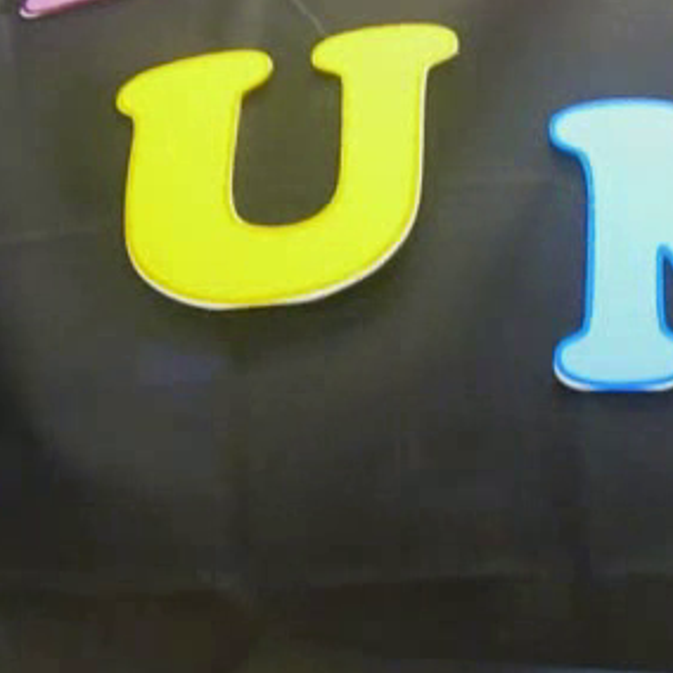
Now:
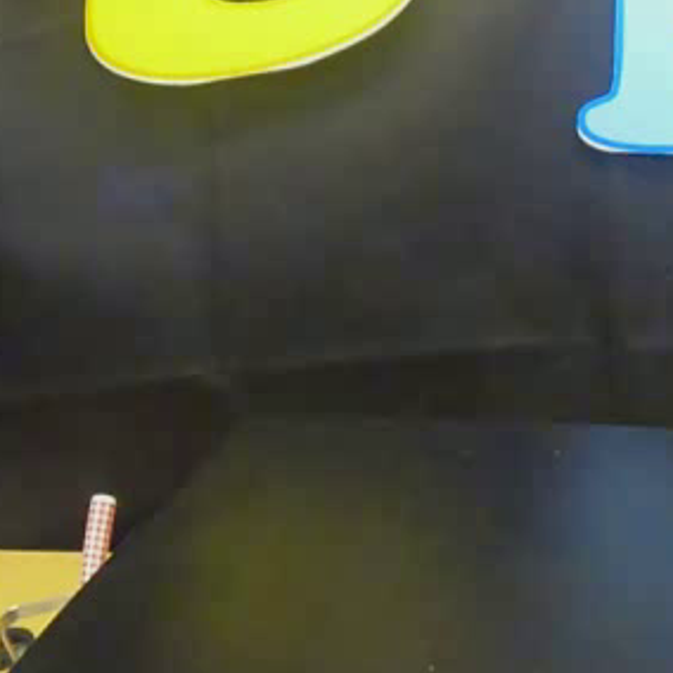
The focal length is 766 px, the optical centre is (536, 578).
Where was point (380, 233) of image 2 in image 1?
[381, 467]
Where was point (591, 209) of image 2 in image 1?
[566, 445]
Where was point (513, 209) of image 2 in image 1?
[496, 448]
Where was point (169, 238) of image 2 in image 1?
[199, 457]
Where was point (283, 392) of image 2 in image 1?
[296, 603]
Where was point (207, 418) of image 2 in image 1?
[229, 620]
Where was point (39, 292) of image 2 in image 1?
[84, 491]
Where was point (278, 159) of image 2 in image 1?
[294, 394]
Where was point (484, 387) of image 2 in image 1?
[471, 607]
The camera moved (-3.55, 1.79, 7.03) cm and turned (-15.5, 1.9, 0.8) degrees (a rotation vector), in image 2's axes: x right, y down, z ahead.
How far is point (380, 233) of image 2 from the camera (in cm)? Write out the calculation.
Same point in image 1: (381, 467)
Lens distortion: too large to triangulate
Depth by eye ~ 44.4 cm
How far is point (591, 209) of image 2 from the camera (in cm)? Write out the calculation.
Same point in image 1: (566, 445)
Lens distortion: too large to triangulate
Depth by eye ~ 44.4 cm
